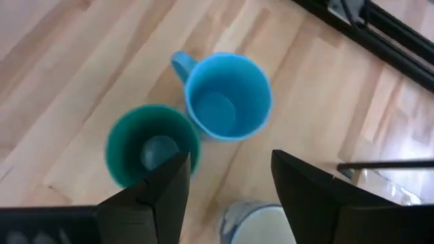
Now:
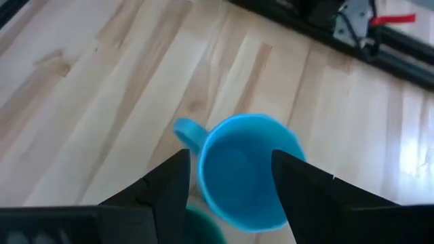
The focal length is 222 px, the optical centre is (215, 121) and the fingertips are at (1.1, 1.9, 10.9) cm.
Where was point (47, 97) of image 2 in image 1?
[69, 26]
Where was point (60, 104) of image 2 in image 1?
[80, 33]
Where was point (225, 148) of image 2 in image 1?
[213, 89]
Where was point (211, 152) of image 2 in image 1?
[200, 90]
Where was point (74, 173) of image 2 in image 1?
[87, 92]
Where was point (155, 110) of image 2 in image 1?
[160, 51]
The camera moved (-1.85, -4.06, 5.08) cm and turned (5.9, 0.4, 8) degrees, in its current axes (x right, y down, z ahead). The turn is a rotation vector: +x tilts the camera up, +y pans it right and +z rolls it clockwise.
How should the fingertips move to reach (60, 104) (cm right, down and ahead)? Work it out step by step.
In image 1: (80, 33)
Lens distortion: small
Without the rotation = (80, 33) rotated by (-5.9, -0.4, -8) degrees = (73, 77)
Disparity in y = 77 - 104 = -27 px
Pixels from centre = 77 - 121 = -44 px
Depth = (focal length * move down - pixels from centre * move ahead) / disparity = (222 * (-4.06) - (-44) * 5.08) / (-27) = (-901.32 - (-223.52)) / (-27) = -677.8 / (-27) = 25.1 cm
Right of the camera ≈ -17.8 cm
Down from the camera ≈ -2.0 cm
From the fingertips = (right, down, depth) - fingertips = (-17.8, -2.0, 25.1) - (1.1, 1.9, 10.9) = (-18.9, -3.9, 14.2) cm
Between the fingers? no
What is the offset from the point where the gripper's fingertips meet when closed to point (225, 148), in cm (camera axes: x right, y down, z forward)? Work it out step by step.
In image 1: (213, 89)
Lens distortion: small
Without the rotation = (213, 89) rotated by (-5.9, -0.4, -8) degrees = (209, 113)
Disparity in y = 113 - 148 = -35 px
Pixels from centre = 113 - 121 = -8 px
Depth = (focal length * move down - pixels from centre * move ahead) / disparity = (222 * (-4.06) - (-8) * 5.08) / (-35) = (-901.32 - (-40.64)) / (-35) = -860.68 / (-35) = 24.6 cm
Right of the camera = (x - centre x) * depth / focal length = (225 - 215) * 24.6 / 222 = 1.1 cm
Down from the camera = (y - centre y) * depth / focal length = (148 - 121) * 24.6 / 222 = 3.0 cm
From the fingertips = (right, down, depth) - fingertips = (1.1, 3.0, 24.6) - (1.1, 1.9, 10.9) = (0.0, 1.1, 13.7) cm
Between the fingers? no
